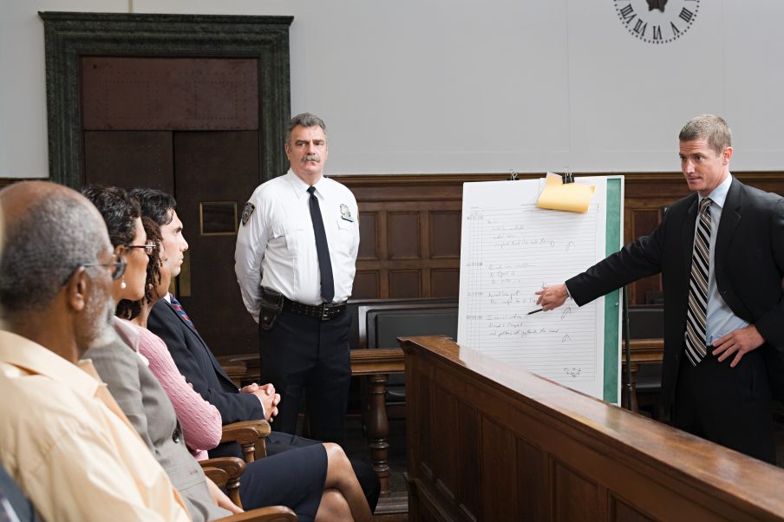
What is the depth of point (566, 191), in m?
3.477
